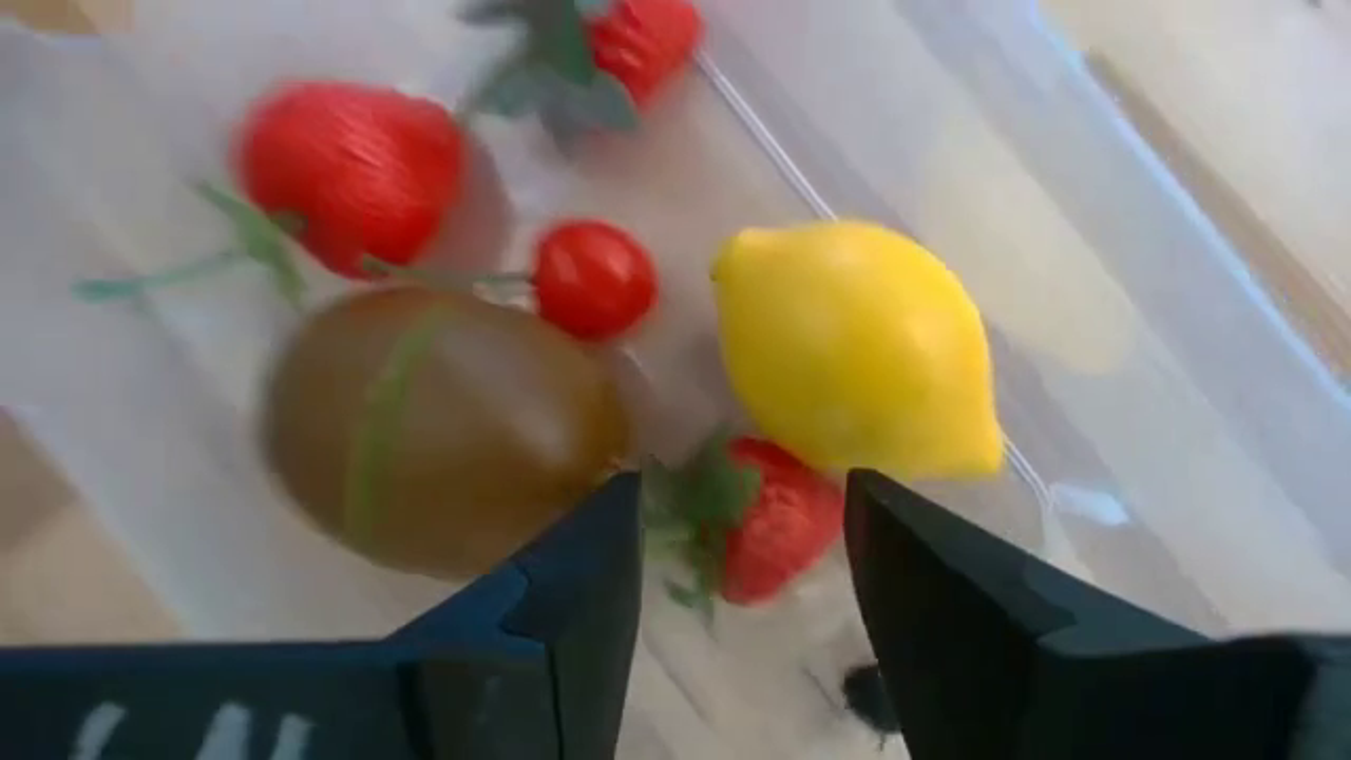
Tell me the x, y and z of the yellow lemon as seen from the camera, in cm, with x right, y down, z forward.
(2.7, -0.5, 11.0)

